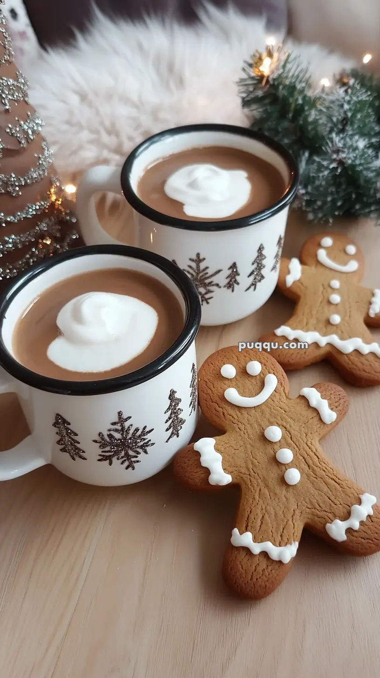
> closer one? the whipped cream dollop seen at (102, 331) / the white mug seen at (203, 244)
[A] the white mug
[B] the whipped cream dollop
B
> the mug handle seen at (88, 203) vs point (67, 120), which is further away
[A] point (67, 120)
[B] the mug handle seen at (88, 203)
A
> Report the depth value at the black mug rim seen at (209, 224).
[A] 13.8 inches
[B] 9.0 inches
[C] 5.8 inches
A
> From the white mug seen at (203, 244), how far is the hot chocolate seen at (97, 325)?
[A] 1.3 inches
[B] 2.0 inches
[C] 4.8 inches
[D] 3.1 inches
D
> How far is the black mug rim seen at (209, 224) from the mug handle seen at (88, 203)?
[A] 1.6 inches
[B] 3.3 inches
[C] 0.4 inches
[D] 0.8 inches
B
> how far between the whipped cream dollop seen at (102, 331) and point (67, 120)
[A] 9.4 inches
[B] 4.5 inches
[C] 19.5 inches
A
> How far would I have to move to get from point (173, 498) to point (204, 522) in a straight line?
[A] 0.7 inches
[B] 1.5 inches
A
